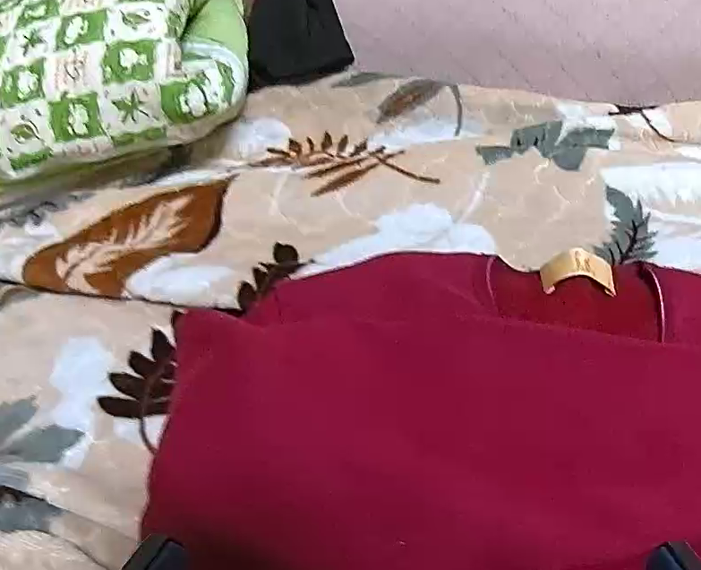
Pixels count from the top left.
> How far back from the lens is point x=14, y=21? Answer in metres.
0.385 metres
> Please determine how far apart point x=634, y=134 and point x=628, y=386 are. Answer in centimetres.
30.2 centimetres
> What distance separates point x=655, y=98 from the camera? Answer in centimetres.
44.8 centimetres
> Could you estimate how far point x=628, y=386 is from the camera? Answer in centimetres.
22.3 centimetres
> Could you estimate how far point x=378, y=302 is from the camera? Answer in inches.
10.8 inches
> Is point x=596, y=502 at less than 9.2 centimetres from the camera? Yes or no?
no
